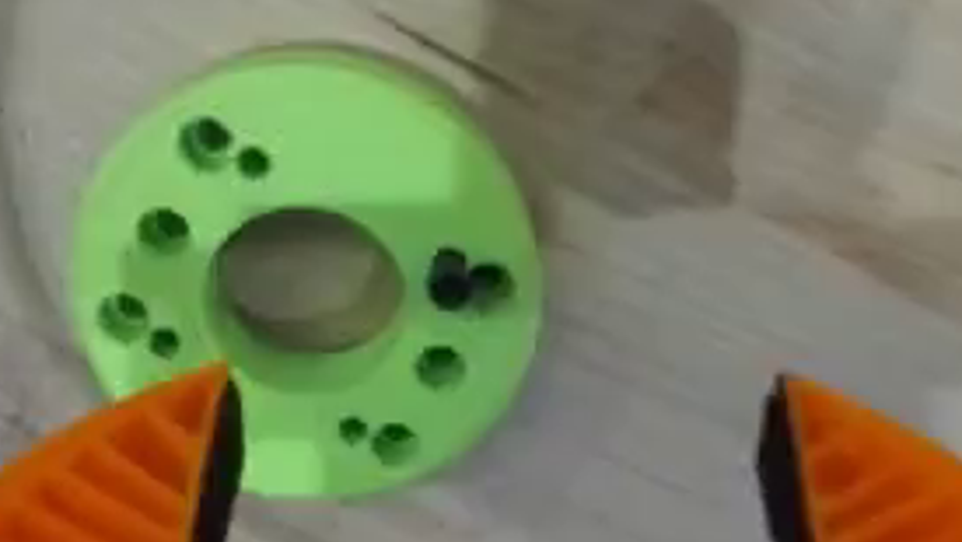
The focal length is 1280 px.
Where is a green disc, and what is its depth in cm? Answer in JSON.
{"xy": [306, 127], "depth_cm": 22.7}
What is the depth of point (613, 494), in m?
0.283
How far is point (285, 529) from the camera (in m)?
0.286
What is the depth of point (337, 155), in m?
0.229
